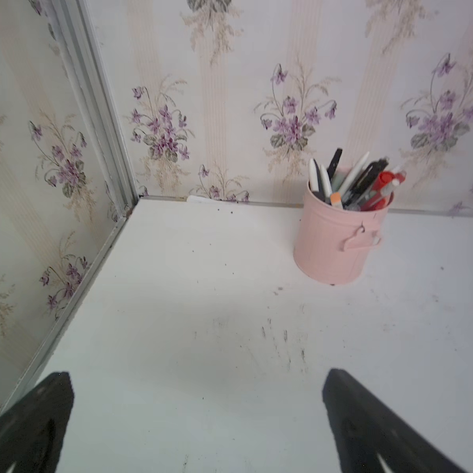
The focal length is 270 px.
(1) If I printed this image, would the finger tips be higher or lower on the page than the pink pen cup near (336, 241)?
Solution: lower
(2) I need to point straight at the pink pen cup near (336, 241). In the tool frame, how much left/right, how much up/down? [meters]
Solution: right: 0.160 meters / down: 0.058 meters
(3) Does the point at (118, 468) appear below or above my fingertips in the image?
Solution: below
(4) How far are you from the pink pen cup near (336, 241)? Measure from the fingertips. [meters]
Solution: approximately 0.267 meters
